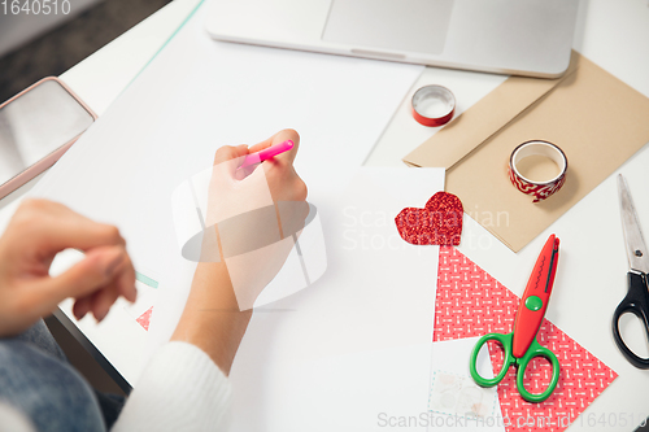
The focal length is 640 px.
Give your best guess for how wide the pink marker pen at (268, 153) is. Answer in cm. Maybe 0.9 centimeters.
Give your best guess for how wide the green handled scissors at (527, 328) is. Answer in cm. Maybe 5.9 centimeters.
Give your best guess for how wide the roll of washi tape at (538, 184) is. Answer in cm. Maybe 5.1 centimeters.
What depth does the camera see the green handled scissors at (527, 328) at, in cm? It's roughly 51.1 centimeters from the lens.
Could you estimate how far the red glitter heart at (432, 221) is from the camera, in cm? That's 56.4 centimeters.
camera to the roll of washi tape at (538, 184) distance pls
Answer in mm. 541 millimeters or so.
